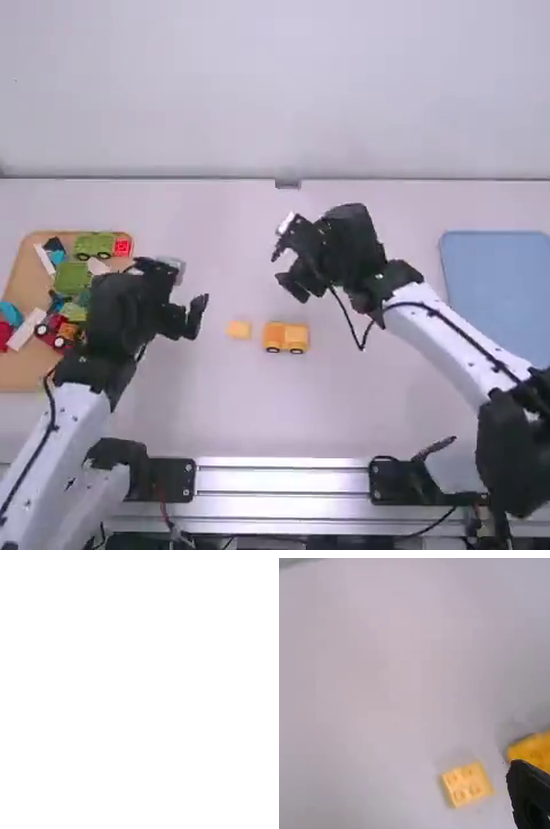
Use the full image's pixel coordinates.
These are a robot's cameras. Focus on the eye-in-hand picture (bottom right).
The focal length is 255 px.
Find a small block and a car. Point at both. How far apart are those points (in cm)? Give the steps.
Small block: at (468, 784), depth ≈ 24.2 cm
Car: at (545, 757), depth ≈ 25.1 cm
Offset in the image plane ≈ 8.3 cm
Depth offset = 25.1 - 24.2 = 0.9 cm
Total distance = √(offset in the image plane² + depth offset²) = √(8.3² + 0.9²) = 8.3 cm
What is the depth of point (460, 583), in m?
0.418
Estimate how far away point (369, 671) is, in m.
0.335
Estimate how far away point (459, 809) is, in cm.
25.2
